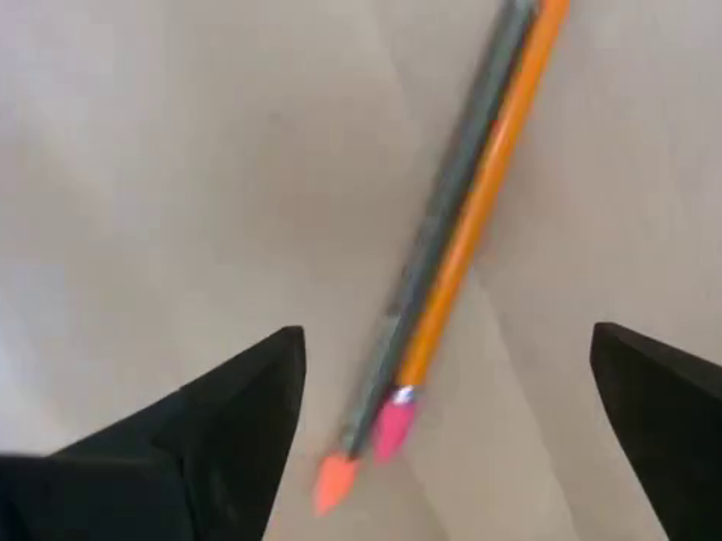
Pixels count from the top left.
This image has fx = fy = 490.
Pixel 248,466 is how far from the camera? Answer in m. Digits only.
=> 0.080
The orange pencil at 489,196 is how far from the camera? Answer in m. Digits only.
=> 0.150
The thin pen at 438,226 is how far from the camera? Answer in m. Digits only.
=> 0.155
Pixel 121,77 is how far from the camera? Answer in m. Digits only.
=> 0.140
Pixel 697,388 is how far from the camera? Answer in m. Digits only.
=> 0.073
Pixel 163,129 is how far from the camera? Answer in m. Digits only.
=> 0.145
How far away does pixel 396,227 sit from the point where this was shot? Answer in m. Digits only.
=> 0.155
